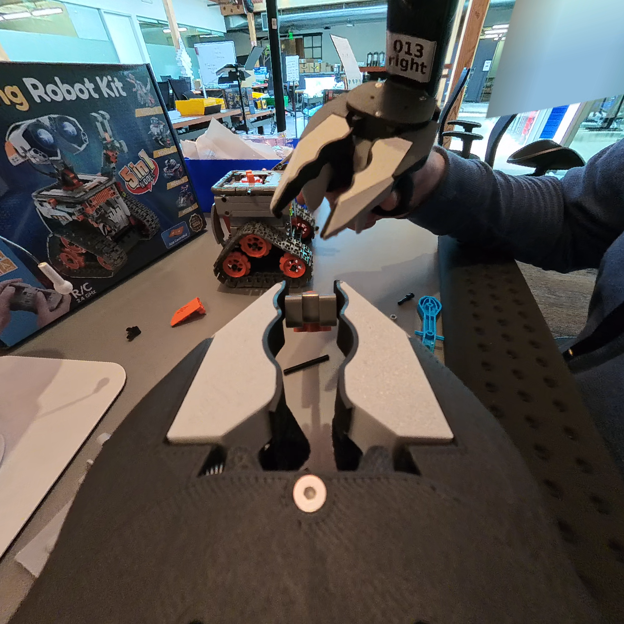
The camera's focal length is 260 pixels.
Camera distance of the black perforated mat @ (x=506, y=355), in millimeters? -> 235 mm
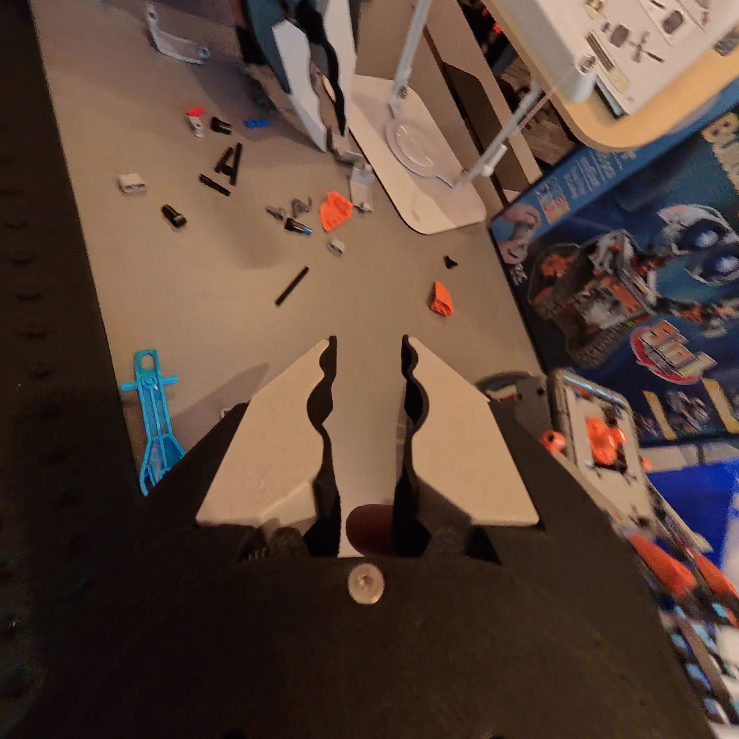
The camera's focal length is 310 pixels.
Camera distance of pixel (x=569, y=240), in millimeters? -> 350 mm
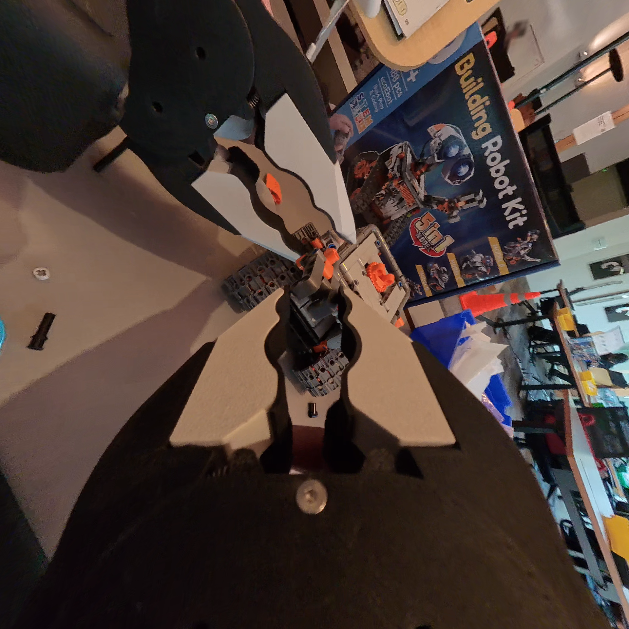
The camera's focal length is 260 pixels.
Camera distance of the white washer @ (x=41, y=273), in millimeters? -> 177 mm
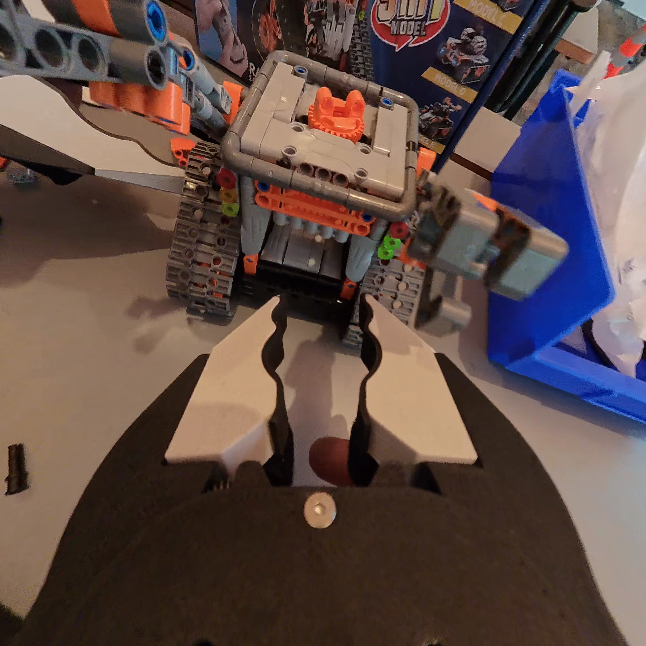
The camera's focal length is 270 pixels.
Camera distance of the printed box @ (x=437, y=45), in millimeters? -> 214 mm
